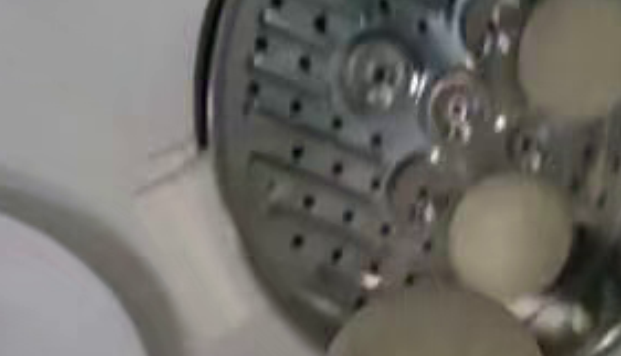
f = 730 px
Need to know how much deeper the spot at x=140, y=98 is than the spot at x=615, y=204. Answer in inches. 3.5
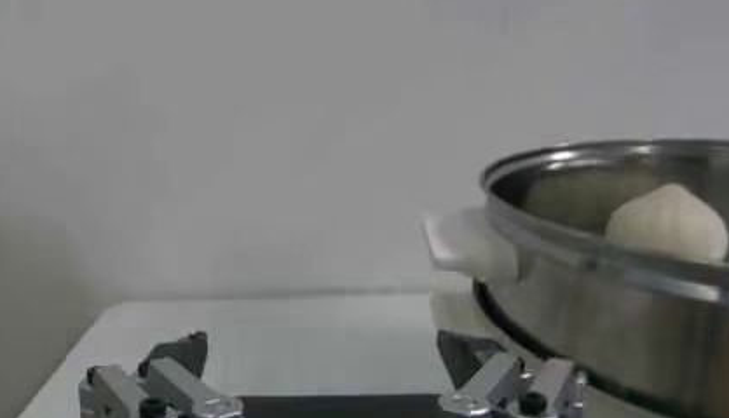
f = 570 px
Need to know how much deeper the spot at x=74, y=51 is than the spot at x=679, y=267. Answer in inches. 15.2
